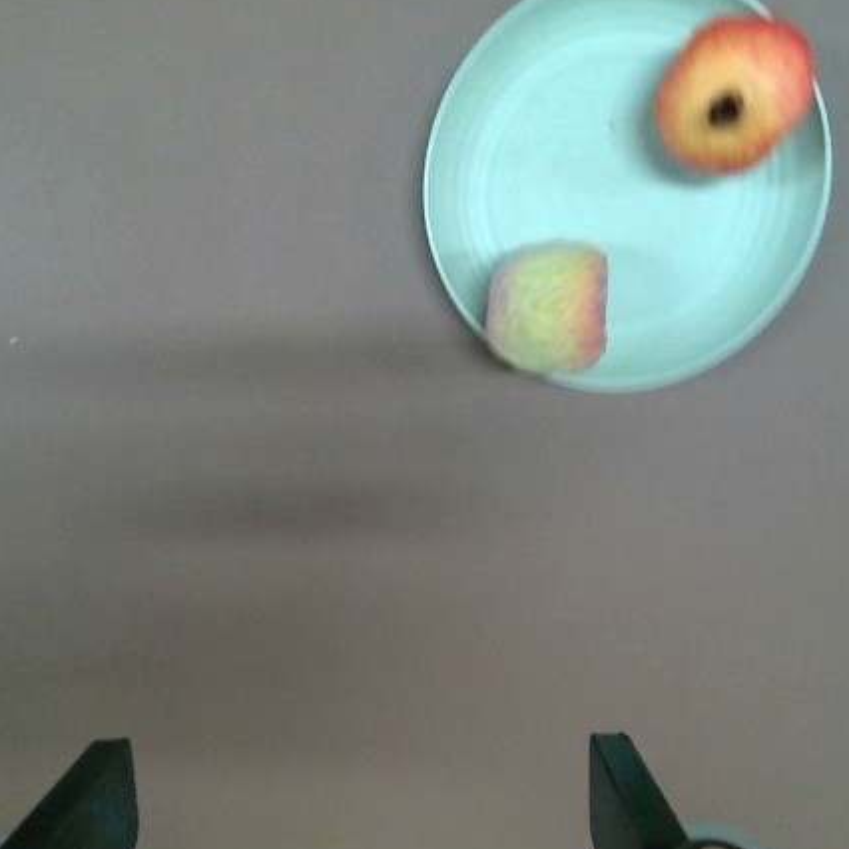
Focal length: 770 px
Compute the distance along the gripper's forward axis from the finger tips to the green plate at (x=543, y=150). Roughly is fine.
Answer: 12 inches
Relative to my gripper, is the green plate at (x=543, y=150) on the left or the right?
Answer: right
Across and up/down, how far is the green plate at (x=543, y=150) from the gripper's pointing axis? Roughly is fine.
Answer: right: 4 inches; up: 8 inches
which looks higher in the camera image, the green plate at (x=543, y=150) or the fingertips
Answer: the green plate at (x=543, y=150)
